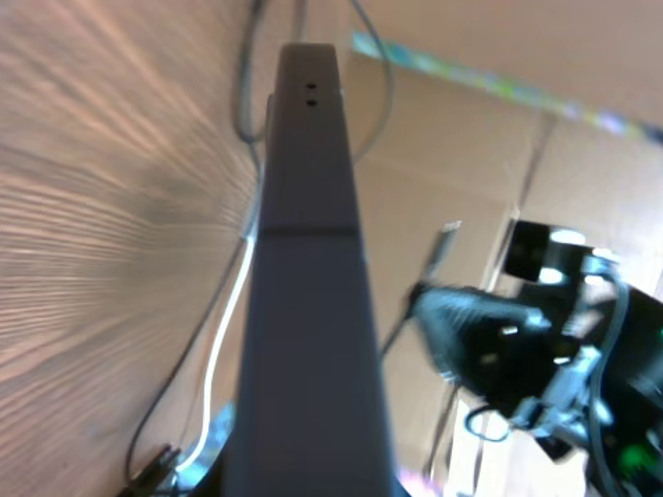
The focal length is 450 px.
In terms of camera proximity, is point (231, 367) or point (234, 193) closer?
point (234, 193)

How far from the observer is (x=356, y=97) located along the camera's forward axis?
39.29 inches

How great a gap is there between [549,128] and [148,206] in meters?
0.912

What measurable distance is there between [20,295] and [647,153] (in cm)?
111.7

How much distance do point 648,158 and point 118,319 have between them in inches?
41.55

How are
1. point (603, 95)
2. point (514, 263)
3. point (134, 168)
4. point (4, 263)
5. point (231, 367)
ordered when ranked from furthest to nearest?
point (603, 95)
point (231, 367)
point (514, 263)
point (134, 168)
point (4, 263)

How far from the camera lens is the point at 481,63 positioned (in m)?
0.914

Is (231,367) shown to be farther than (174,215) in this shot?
Yes

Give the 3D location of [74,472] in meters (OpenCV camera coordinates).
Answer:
(-0.194, 0.169, 0.328)

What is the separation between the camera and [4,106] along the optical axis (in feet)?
0.543

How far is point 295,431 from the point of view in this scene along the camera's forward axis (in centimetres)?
4.8

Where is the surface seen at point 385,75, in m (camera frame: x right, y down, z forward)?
(0.117, -0.379, 0.994)

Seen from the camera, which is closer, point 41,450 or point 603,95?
point 41,450

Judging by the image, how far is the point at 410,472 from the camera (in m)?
0.075

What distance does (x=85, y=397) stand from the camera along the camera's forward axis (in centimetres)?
30.8

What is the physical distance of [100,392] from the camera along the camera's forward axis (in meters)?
0.328

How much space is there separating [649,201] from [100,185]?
1.061 meters

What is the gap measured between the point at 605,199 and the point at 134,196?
3.196 ft

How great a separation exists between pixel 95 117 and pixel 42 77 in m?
0.042

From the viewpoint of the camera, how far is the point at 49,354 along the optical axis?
0.814 ft

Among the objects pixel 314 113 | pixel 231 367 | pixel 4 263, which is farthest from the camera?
pixel 231 367

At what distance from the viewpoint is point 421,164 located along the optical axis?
983mm

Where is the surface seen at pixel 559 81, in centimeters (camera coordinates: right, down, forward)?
(43.8, -32.3, 88.5)
